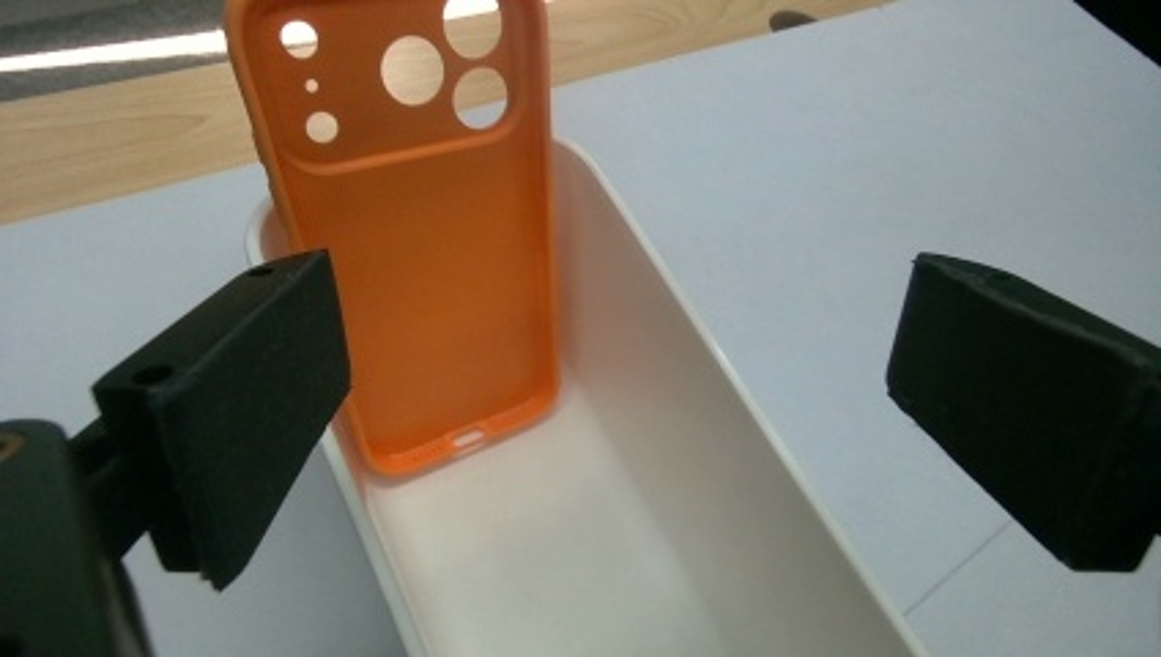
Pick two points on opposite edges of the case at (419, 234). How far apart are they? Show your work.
Actual size ≈ 7.5 cm
Edges: (288, 240), (550, 230)
Size in the image = sqrt((550 - 288)^2 + (240 - 230)^2) = 262 px
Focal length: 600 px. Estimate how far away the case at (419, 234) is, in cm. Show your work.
Distance = focal length * actual size / size in the image = 600 * 7.5 / 262 = 17.2 cm
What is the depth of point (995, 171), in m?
0.366
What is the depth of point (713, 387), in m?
0.158
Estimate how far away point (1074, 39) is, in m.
0.465
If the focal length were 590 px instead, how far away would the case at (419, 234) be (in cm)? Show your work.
Distance = focal length * actual size / size in the image = 590 * 7.5 / 262 = 16.9 cm
